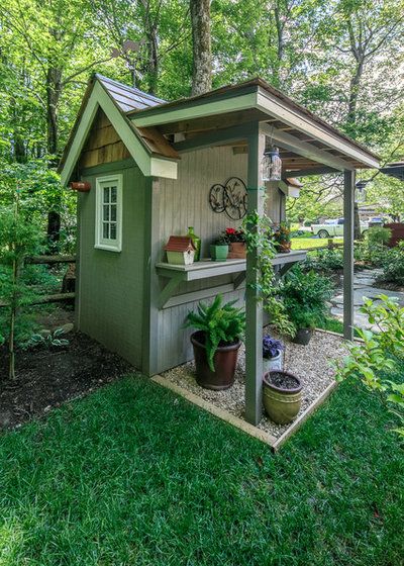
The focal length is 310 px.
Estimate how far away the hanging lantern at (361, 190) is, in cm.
488.5
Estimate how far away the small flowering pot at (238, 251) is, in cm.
370.5
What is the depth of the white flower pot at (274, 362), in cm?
321.1
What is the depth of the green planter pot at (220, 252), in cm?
348.8
